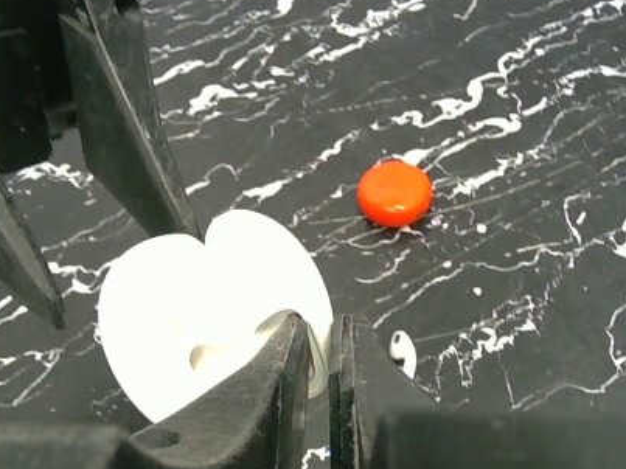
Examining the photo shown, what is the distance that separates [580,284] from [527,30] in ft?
0.855

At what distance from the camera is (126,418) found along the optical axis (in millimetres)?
352

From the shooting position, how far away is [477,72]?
1.608 feet

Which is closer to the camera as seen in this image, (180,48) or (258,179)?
(258,179)

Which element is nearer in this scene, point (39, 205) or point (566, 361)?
point (566, 361)

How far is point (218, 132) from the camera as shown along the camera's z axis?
49.4cm

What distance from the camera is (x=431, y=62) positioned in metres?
0.506

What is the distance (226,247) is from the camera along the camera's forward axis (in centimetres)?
14.6

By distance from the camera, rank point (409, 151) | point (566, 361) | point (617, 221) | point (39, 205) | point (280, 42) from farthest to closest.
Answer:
point (280, 42) → point (39, 205) → point (409, 151) → point (617, 221) → point (566, 361)

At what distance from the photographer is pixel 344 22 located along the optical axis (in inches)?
22.13

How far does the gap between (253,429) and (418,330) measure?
28.9 centimetres

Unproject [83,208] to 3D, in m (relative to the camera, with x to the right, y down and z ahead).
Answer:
(-0.170, -0.019, 0.465)

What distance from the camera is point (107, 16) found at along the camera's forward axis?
188 mm

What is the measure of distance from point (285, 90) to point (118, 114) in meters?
0.332

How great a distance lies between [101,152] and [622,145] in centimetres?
35.5

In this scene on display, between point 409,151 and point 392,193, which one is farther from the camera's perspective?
point 409,151

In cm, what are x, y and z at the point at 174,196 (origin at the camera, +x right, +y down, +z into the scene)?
(-4.2, -1.2, 19.2)

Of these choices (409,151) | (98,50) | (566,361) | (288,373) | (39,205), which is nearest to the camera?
(288,373)

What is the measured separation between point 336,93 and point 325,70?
3.4cm

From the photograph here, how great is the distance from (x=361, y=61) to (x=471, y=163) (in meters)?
0.152

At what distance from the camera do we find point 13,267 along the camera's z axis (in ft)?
0.559

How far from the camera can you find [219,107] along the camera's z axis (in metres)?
0.513

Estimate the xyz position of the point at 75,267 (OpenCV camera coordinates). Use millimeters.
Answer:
(-163, 23, 430)
